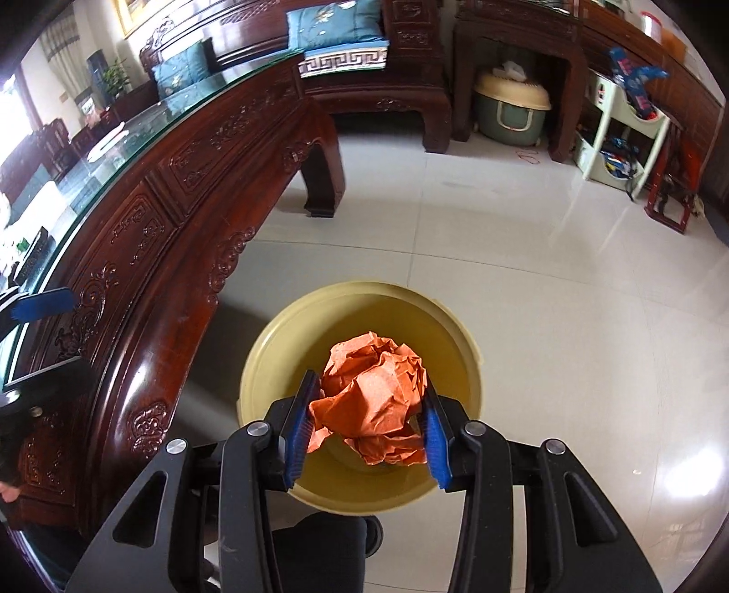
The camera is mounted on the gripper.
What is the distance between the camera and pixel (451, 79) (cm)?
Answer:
76.1 cm
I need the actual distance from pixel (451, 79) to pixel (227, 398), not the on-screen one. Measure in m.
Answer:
1.268 m
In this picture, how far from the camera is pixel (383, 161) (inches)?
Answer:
37.7 in
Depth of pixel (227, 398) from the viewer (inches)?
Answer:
22.8 in
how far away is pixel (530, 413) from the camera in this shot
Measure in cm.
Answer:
48.6 cm
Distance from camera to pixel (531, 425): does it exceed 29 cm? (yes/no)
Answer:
yes
